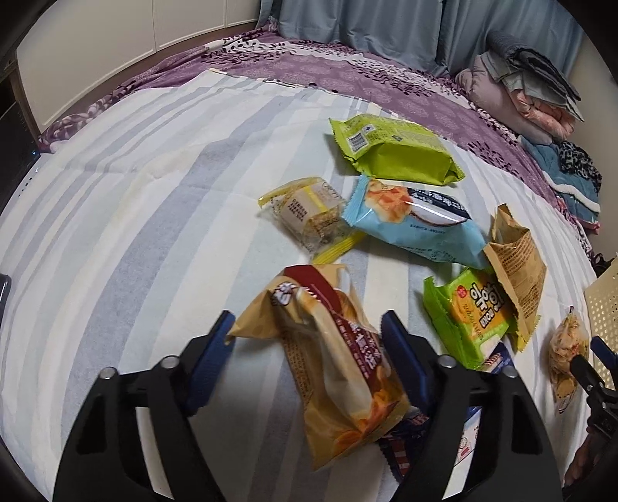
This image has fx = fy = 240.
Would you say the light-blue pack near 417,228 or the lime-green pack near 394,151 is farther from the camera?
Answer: The lime-green pack
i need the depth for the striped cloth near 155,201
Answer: About 0.156 meters
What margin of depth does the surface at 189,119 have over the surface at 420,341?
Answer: About 0.162 meters
